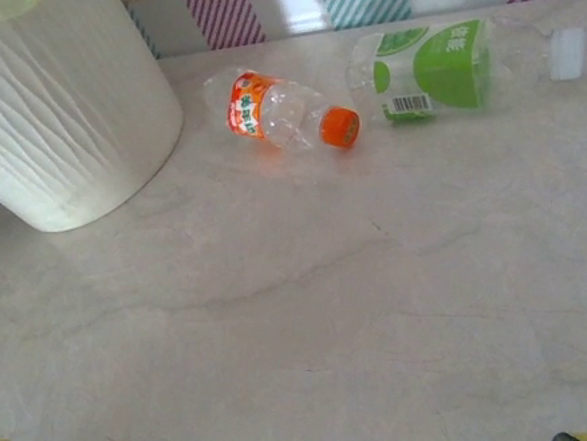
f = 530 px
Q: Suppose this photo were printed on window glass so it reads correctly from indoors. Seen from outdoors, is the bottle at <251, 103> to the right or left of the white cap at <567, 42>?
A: Right.
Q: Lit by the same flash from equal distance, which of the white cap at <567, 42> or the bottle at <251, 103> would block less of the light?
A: The white cap.
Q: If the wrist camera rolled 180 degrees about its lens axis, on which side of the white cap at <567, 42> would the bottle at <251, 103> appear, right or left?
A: Right.
